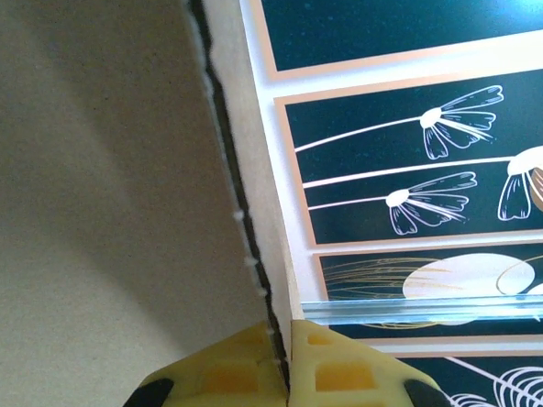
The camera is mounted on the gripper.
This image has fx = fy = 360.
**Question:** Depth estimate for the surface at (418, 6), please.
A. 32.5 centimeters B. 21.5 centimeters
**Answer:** A.

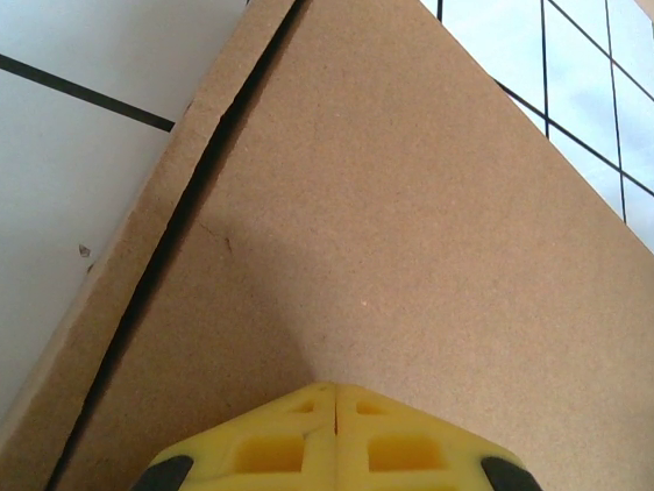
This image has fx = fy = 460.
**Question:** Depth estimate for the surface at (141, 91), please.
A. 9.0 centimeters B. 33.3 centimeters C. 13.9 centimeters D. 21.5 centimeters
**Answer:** C.

